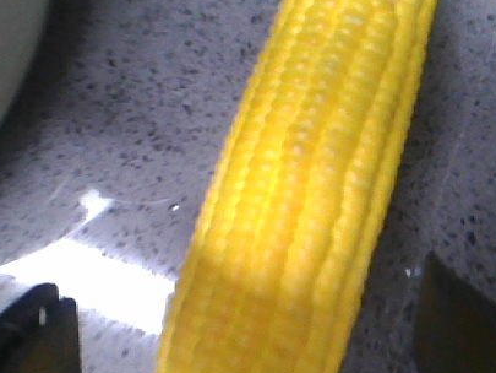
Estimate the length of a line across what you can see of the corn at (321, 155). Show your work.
Real size ≈ 4.7 cm
Endpoints: (233, 127), (394, 180)
Size in pixels = √((394 − 233)² + (180 − 127)²) = 169 px
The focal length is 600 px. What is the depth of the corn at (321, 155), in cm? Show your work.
Depth = focal length × real size ÷ size in pixels = 600 × 4.7 ÷ 169 = 16.7 cm
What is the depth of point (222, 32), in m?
0.210
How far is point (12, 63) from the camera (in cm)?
17.9
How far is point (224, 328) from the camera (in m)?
0.153
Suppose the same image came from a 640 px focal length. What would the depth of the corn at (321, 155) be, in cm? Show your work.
Depth = focal length × real size ÷ size in pixels = 640 × 4.7 ÷ 169 = 17.8 cm
